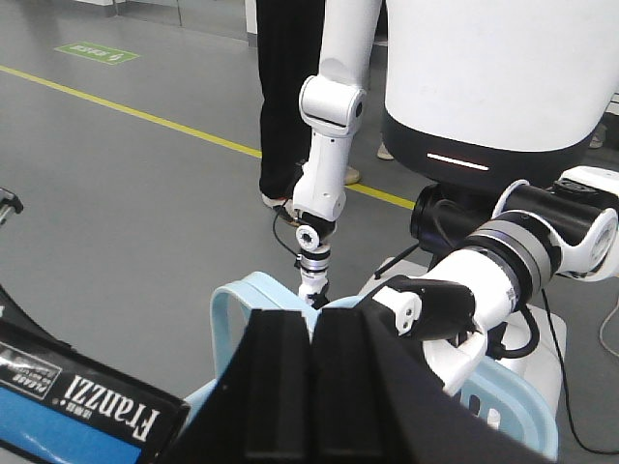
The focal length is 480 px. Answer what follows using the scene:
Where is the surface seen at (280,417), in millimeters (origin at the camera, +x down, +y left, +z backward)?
(33, 5, -78)

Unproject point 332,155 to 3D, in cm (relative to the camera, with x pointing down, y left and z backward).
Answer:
(-10.0, -4.0, -79.3)

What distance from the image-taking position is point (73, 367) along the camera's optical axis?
20.9 centimetres

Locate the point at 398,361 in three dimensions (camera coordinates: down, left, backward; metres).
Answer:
(0.028, -0.017, -0.092)

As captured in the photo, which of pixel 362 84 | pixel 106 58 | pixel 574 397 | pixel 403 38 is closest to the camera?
pixel 403 38

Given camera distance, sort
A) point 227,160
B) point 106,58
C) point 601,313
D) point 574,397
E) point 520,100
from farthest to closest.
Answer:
point 106,58, point 227,160, point 601,313, point 574,397, point 520,100

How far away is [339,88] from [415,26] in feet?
0.645

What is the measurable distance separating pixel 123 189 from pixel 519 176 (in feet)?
6.007

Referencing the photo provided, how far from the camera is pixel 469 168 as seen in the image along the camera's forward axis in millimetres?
587

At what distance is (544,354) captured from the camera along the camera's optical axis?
0.935 m

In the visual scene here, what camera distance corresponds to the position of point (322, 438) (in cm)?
7.5

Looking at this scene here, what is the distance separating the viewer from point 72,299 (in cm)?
151.3

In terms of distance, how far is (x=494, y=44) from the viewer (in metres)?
0.507

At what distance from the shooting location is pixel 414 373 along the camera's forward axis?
89mm

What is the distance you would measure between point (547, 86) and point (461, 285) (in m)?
0.328

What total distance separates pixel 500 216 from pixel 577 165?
29.8 centimetres

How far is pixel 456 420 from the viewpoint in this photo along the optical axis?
0.245 feet

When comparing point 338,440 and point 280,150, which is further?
point 280,150

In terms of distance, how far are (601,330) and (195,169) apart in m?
1.684

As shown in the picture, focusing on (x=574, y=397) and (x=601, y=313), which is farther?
(x=601, y=313)

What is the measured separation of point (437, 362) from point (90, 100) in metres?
3.110

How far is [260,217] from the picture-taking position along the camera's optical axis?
188.9 centimetres

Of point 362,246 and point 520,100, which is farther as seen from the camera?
point 362,246
